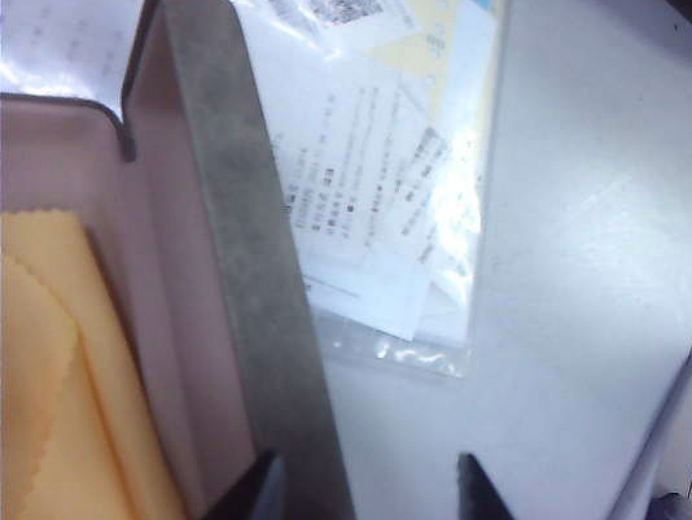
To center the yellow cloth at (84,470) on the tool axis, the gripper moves 7.3 centimeters to the left and 4.1 centimeters down.
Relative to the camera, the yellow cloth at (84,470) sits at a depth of 14.1 centimeters.
